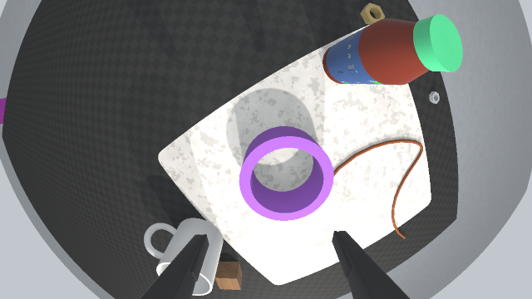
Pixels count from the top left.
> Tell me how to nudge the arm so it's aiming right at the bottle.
right by 7.1 centimeters, up by 11.4 centimeters
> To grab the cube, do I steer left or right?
left
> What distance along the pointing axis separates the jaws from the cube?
10.6 centimeters
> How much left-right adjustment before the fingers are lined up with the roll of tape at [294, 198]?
right by 3.2 centimeters
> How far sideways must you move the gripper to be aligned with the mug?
left by 11.4 centimeters
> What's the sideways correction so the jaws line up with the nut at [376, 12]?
right by 13.5 centimeters
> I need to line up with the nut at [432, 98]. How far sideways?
right by 24.0 centimeters
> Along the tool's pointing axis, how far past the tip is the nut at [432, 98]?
12.8 centimeters
